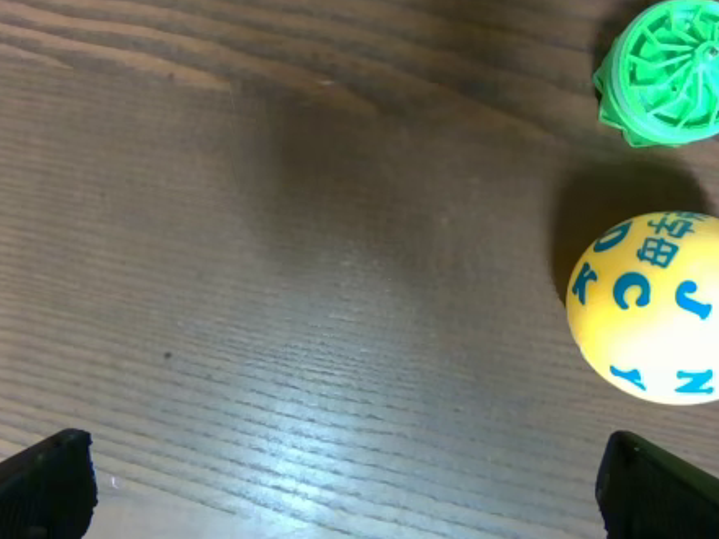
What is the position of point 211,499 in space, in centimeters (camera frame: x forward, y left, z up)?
(22.9, 6.5, -10.1)

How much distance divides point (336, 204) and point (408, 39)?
74 mm

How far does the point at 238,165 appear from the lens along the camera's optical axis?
8.83 inches

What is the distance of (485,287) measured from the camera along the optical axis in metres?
0.224

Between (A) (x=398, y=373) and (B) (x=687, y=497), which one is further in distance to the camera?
(A) (x=398, y=373)

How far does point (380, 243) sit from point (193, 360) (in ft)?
0.314

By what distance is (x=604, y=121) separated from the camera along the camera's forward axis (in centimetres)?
21.8

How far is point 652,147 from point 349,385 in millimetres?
159

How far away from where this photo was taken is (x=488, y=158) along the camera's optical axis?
222 millimetres

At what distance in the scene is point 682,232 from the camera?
0.169 metres

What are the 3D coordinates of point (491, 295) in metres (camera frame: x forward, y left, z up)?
(0.224, -0.055, -0.011)

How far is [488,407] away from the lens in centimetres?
22.5

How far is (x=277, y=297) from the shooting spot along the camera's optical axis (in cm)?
22.6

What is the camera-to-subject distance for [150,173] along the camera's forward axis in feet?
0.739

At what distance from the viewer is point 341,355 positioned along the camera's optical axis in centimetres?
22.6

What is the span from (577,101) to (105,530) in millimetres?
276

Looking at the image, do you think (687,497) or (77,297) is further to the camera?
(77,297)

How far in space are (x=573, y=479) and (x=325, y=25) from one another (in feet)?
0.715

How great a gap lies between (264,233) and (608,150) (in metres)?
0.147

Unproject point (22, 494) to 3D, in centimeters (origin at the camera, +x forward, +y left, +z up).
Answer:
(7.4, 4.9, -3.3)

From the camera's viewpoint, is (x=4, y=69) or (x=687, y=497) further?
(x=4, y=69)
